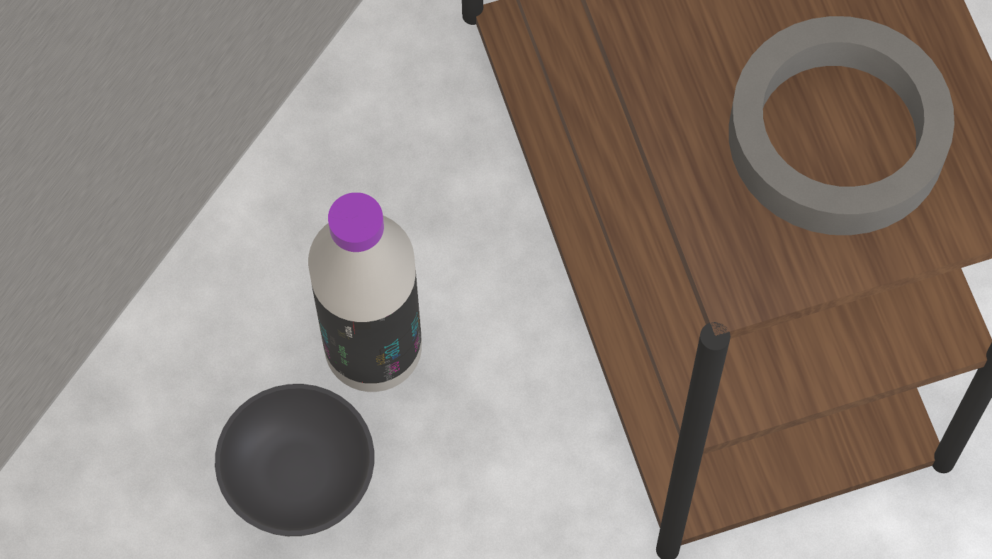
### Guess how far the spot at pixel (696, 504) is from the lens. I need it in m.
1.44

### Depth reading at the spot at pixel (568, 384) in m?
1.48

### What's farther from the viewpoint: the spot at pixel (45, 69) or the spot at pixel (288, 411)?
spot at pixel (45, 69)

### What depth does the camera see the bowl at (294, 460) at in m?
1.45

